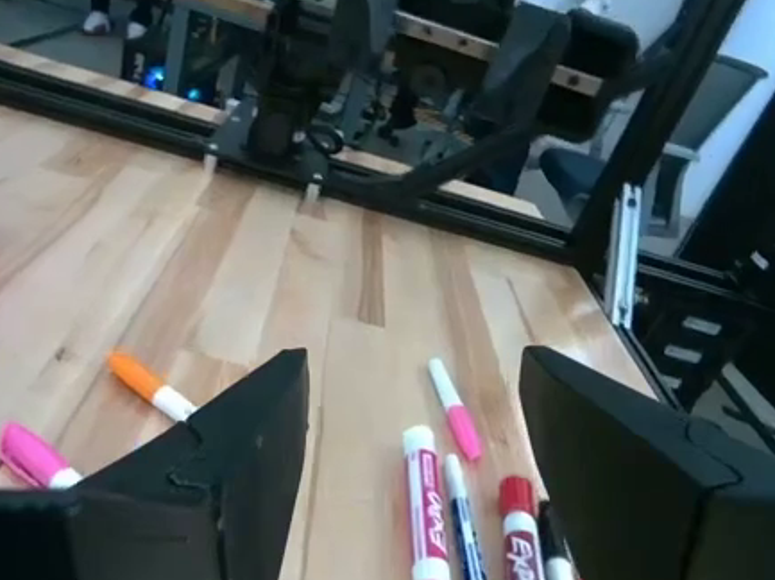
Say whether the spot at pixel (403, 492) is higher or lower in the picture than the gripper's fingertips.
lower

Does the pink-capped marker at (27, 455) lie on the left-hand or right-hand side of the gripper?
left

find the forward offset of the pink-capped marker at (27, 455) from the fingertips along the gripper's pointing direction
10.8 cm

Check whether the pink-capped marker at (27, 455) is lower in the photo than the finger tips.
yes

